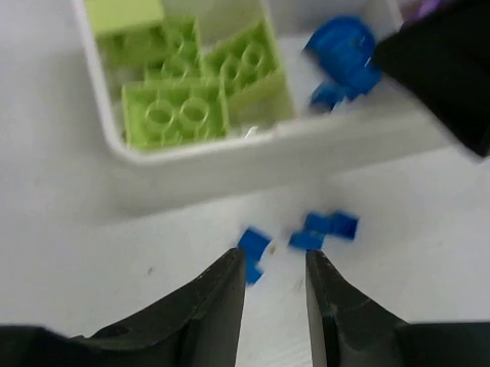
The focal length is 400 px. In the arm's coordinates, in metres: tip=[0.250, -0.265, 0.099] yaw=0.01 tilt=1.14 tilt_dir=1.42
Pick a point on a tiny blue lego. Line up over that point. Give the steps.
Tiny blue lego: at (254, 241)
Where the gripper would land: (235, 275)
Error right in the image: about 0.010 m
Error up in the image: about 0.020 m
Image right, in the arm's axes = (cos(yaw), sin(yaw)) = (cos(0.01), sin(0.01)) = (1.000, 0.010)
Image up, in the arm's axes = (-sin(yaw), cos(yaw)) = (-0.010, 1.000)
Move = error right * image right + error up * image up = 0.010 * (1.000, 0.010) + 0.020 * (-0.010, 1.000) = (0.010, 0.020) m
New position = tip + move = (0.250, -0.265) + (0.010, 0.020) = (0.260, -0.245) m
Distance to move = sqrt(0.010^2 + 0.020^2) = 0.022 m
Lined up to begin with (within 0.02 m)? 0.022 >= 0.02, so no
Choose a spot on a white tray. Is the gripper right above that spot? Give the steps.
White tray: at (322, 154)
Where the gripper would land: (235, 275)
Error right in the image: about 0.055 m
Error up in the image: about 0.079 m
Image right, in the arm's axes = (cos(yaw), sin(yaw)) = (cos(0.01), sin(0.01)) = (1.000, 0.010)
Image up, in the arm's axes = (-sin(yaw), cos(yaw)) = (-0.010, 1.000)
Move = error right * image right + error up * image up = 0.055 * (1.000, 0.010) + 0.079 * (-0.010, 1.000) = (0.054, 0.080) m
New position = tip + move = (0.250, -0.265) + (0.054, 0.080) = (0.304, -0.185) m
Distance to move = sqrt(0.054^2 + 0.080^2) = 0.097 m
Lined up (within 0.02 m)? 0.097 >= 0.02, so no
